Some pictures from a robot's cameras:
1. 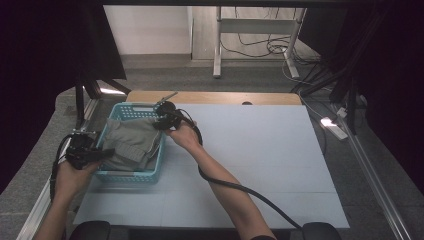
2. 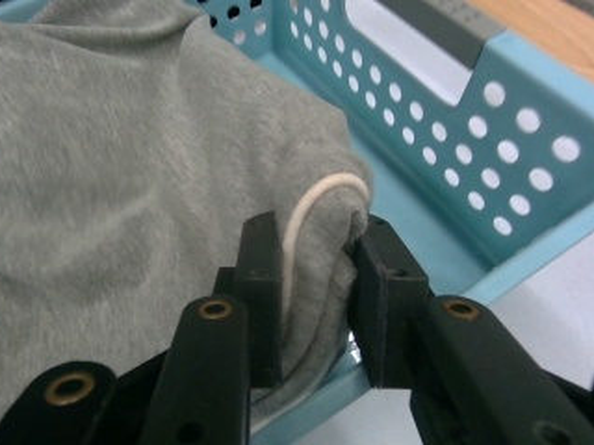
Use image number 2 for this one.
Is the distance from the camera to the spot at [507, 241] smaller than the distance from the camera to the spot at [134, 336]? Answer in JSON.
{"answer": false}
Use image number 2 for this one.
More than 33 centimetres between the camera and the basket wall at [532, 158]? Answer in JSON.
{"answer": false}
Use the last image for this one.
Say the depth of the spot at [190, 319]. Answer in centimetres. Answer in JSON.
{"answer_cm": 6.7}
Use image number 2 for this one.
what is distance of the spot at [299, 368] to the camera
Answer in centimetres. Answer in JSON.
{"answer_cm": 9.1}
